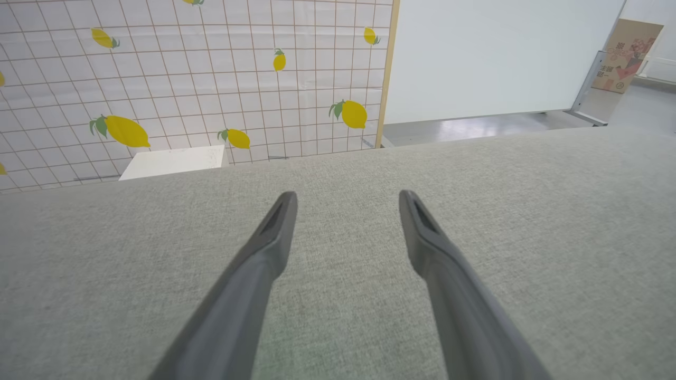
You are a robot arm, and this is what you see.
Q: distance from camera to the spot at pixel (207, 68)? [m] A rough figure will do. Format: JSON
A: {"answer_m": 0.60}
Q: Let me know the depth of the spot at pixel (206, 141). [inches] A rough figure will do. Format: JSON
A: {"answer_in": 27}
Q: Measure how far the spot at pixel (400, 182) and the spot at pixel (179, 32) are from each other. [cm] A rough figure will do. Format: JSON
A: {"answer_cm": 60}
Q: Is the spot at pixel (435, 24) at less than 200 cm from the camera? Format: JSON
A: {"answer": true}
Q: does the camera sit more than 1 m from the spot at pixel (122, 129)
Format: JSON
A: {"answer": false}
